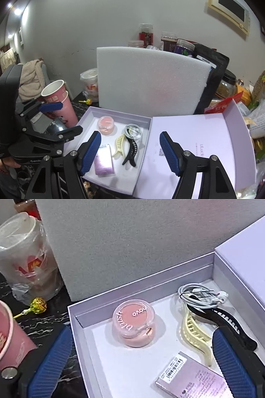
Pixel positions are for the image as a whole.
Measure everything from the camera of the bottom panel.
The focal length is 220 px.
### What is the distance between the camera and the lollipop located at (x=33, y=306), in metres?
0.33 m

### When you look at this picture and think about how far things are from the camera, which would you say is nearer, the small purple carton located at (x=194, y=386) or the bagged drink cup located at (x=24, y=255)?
The small purple carton

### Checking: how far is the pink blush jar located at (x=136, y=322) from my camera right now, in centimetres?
28 cm

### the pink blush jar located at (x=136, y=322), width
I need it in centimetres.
6 cm

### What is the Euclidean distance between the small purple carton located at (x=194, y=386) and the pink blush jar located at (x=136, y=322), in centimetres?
11 cm

